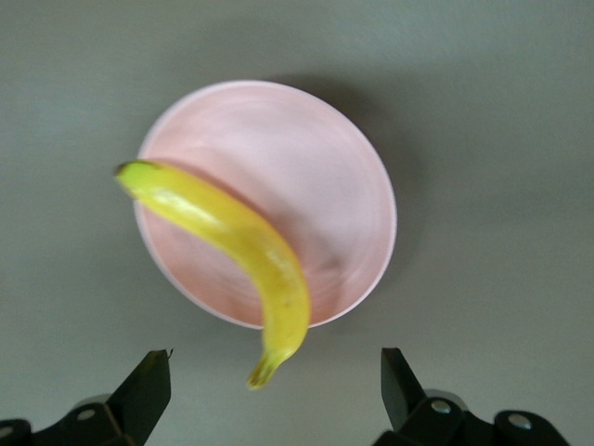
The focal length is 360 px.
<question>Report the horizontal and vertical correction that brings the gripper in line with the pale pink plate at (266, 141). (in cm)</question>
<answer>Move the gripper 1.2 centimetres left and 10.8 centimetres up.</answer>
<question>Report the horizontal and vertical correction that brings the gripper in line with the yellow banana. (in cm)</question>
<answer>Move the gripper 6.0 centimetres left and 6.3 centimetres up.</answer>
<question>Along the gripper's forward direction, how far do the fingertips have left to the pale pink plate, in cm?</question>
<answer>Roughly 11.1 centimetres.</answer>
<question>Along the gripper's forward direction, how far do the fingertips have left to the yellow banana, in cm?</question>
<answer>Still 9.3 centimetres.</answer>
